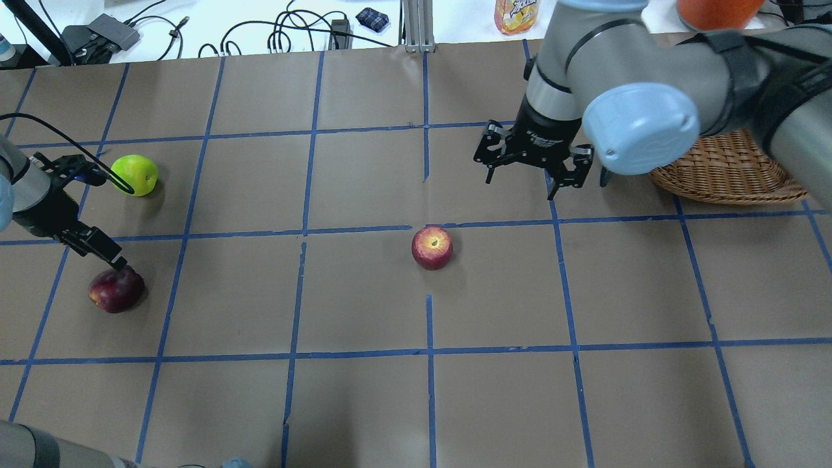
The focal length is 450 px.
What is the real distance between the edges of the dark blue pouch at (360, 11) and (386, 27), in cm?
8.8
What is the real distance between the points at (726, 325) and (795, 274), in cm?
17.1
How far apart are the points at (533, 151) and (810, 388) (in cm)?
63.3
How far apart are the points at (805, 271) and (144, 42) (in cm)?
161.5
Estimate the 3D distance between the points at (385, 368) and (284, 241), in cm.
32.0
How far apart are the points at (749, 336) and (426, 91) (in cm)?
77.6
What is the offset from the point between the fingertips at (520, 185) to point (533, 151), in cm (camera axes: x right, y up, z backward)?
-1.1, 2.9, 12.0
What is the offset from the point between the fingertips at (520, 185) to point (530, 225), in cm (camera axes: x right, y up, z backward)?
6.5, -5.6, -20.2
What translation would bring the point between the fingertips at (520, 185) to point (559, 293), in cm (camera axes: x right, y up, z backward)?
10.5, -17.8, -14.9
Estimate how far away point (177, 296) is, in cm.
85.6
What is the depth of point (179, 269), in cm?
87.3
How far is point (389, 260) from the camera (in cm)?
86.3
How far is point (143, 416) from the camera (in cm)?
76.7
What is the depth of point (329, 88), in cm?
103.9
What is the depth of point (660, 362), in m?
0.762
